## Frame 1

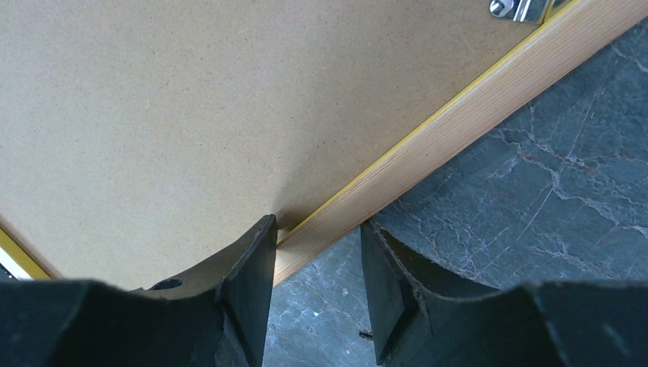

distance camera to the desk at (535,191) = 13 cm.
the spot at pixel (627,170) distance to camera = 12 cm.
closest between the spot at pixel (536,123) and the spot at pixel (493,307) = The spot at pixel (493,307).
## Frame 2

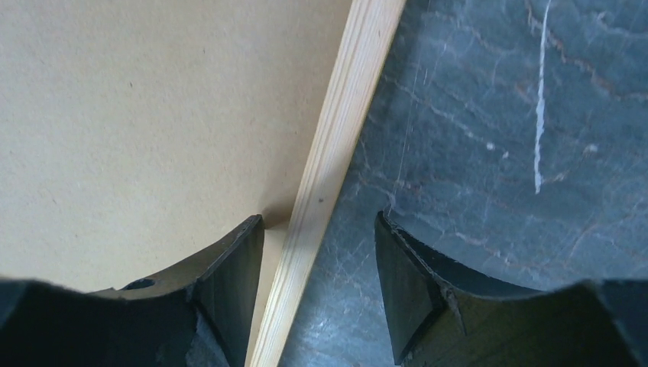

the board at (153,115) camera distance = 15 cm.
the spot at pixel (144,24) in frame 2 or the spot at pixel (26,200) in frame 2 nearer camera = The spot at pixel (144,24) in frame 2.
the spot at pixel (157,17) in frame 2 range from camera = 13 cm.
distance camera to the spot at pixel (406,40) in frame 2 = 12 cm.
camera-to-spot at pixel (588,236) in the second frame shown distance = 14 cm.
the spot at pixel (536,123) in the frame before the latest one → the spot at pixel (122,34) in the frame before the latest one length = 17 cm.
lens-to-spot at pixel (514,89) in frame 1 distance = 11 cm.
